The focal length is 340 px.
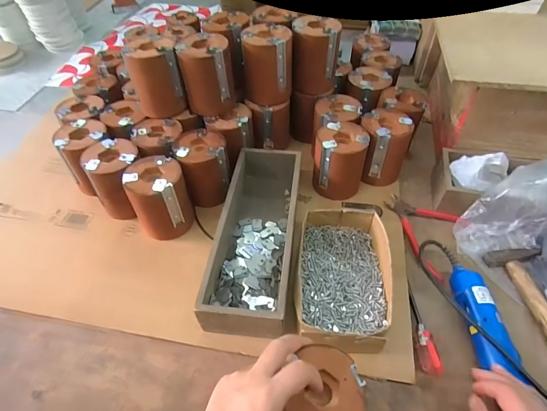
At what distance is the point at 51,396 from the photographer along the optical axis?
0.390 meters

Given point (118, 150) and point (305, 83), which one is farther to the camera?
point (305, 83)

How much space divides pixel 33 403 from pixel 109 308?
121mm

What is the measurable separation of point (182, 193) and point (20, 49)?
30.31 inches

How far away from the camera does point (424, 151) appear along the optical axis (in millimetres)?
649

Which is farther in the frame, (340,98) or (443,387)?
(340,98)

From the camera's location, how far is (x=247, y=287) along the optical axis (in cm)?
43.3

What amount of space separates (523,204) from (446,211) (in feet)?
0.320

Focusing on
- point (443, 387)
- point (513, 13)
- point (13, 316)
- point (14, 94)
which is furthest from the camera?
point (14, 94)

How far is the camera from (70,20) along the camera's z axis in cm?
90.7

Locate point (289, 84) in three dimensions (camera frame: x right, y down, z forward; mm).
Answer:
(27, -203, 570)

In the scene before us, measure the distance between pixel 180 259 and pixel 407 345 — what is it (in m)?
0.315

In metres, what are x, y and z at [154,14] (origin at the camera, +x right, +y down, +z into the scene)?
(-0.362, -0.578, 1.029)

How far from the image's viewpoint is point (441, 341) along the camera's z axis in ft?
1.377

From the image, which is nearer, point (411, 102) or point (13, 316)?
point (13, 316)

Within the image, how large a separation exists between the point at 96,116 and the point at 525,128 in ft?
2.188

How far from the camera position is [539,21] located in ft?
1.793

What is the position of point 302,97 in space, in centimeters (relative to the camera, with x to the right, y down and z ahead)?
(5.1, -18.7, 58.9)

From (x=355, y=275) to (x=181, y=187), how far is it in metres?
0.264

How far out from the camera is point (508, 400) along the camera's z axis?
0.295 metres

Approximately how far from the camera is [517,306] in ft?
1.463

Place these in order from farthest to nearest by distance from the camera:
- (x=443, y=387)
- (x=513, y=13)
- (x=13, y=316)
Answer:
(x=513, y=13) > (x=13, y=316) > (x=443, y=387)

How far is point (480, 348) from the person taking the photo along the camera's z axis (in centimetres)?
39.1
